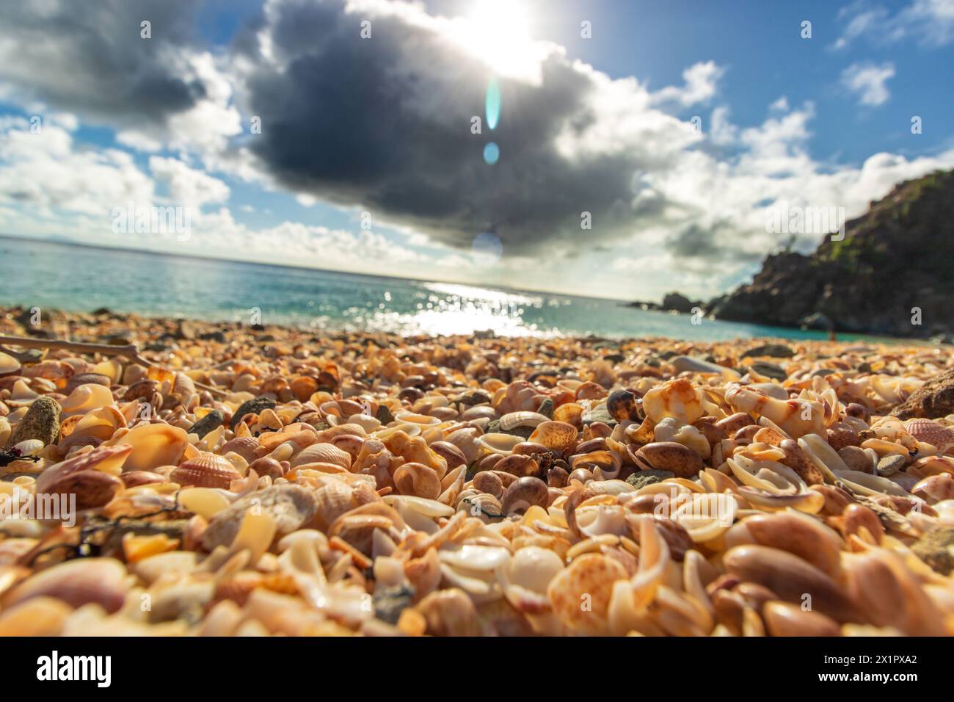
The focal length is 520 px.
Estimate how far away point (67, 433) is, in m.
0.133
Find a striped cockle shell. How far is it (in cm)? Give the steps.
Location: (153, 446)
Opposite edges: (117, 444), (188, 438)
Apparent span = sqrt((188 - 117)**2 + (444 - 438)**2) = 71 px
Physical span ~ 1.6 cm
Depth = focal length * physical span / apparent span = 520 * 1.6 / 71 = 11.7 cm
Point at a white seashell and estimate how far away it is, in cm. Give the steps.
Location: (420, 505)
Opposite edges: (384, 497), (453, 512)
Apparent span = sqrt((453 - 384)**2 + (512 - 497)**2) = 71 px
Physical span ~ 1.5 cm
Depth = focal length * physical span / apparent span = 520 * 1.5 / 71 = 11.0 cm
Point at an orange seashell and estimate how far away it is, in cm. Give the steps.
Location: (83, 464)
Opposite edges: (37, 482), (132, 448)
Apparent span = sqrt((132 - 37)**2 + (482 - 448)**2) = 101 px
Physical span ~ 1.9 cm
Depth = focal length * physical span / apparent span = 520 * 1.9 / 101 = 9.8 cm
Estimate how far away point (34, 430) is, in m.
0.129
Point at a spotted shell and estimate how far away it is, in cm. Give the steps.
Location: (205, 472)
Opposite edges: (169, 475), (239, 473)
Apparent span = sqrt((239 - 169)**2 + (475 - 473)**2) = 70 px
Physical span ~ 1.5 cm
Depth = focal length * physical span / apparent span = 520 * 1.5 / 70 = 11.1 cm
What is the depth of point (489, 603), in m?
0.078
